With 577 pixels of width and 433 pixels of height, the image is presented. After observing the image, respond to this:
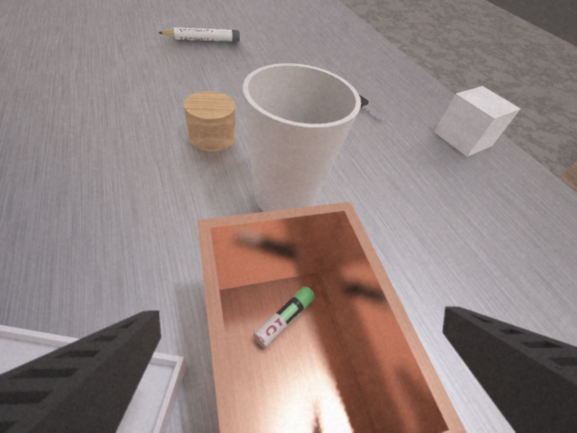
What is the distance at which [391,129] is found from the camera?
1.153ft

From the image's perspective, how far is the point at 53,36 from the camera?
1.272ft

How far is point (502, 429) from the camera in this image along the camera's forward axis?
0.174 meters

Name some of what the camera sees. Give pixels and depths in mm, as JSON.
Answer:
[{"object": "cube", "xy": [475, 120], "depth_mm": 316}, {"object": "cup", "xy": [290, 145], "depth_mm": 183}, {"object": "bin", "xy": [328, 345], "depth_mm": 188}, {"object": "cylinder", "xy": [210, 120], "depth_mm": 265}, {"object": "key", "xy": [370, 108], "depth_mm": 369}, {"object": "marker", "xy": [202, 34], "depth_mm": 423}]

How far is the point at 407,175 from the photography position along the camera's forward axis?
0.304 m

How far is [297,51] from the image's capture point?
17.65 inches

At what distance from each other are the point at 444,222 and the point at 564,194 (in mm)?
154

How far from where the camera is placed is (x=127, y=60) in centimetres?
37.3

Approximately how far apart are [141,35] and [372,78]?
0.315 m

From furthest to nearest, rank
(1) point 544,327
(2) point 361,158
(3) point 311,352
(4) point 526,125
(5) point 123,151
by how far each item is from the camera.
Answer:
1. (4) point 526,125
2. (2) point 361,158
3. (5) point 123,151
4. (1) point 544,327
5. (3) point 311,352

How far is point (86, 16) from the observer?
17.08 inches

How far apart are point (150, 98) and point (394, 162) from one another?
26.2cm

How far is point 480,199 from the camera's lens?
0.295 m

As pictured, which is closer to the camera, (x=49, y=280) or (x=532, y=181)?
(x=49, y=280)

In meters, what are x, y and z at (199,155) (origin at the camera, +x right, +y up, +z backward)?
(-0.080, 0.055, -0.284)

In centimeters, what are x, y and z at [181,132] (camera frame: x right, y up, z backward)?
(-10.3, 8.1, -30.2)

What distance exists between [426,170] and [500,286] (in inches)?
4.97

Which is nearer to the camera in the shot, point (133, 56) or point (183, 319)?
point (183, 319)
